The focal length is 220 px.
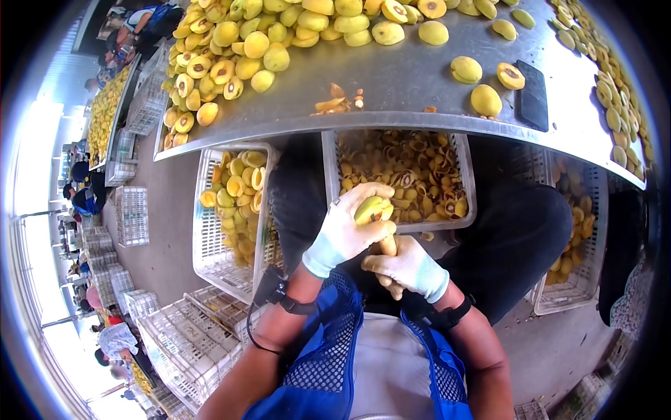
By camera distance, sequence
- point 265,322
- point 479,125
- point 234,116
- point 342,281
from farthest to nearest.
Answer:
point 234,116 > point 342,281 > point 265,322 > point 479,125

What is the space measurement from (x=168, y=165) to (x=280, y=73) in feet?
4.334

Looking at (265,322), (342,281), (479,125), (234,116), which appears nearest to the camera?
(479,125)

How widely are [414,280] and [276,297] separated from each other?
0.695 feet

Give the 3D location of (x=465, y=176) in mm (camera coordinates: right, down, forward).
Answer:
(307, -95, 426)

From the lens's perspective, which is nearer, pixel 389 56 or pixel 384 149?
pixel 389 56

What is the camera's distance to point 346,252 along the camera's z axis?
0.958ft

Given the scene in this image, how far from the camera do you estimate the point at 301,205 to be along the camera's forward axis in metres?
0.489

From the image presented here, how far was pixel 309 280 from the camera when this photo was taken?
322mm

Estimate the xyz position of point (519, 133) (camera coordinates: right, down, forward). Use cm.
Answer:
(29.9, -13.5, 22.6)

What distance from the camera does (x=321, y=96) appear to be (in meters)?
0.383

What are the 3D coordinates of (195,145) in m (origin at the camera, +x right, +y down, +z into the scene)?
(-0.361, -0.190, 0.455)

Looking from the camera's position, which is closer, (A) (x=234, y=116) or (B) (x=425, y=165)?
(A) (x=234, y=116)

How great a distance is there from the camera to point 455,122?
26.4 centimetres

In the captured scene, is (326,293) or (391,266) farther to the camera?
(326,293)

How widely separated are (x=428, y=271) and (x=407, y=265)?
0.110 feet

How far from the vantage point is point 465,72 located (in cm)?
27.0

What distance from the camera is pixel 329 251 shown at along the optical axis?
0.964 ft

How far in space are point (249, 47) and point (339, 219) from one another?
16.77 inches

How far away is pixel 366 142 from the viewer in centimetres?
57.9

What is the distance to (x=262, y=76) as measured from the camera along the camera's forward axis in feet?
1.323

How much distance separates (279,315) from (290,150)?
457 millimetres

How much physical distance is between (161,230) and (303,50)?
5.328 feet
